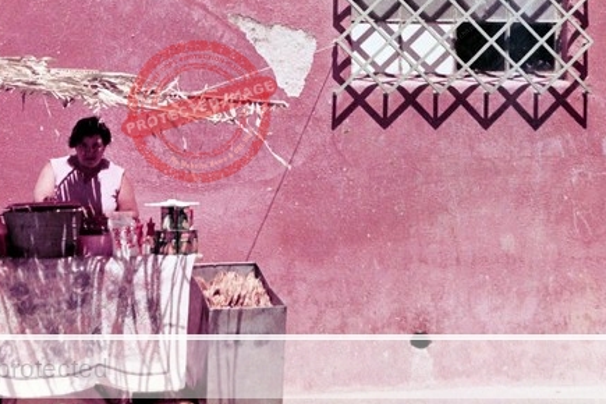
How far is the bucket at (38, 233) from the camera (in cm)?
559.4
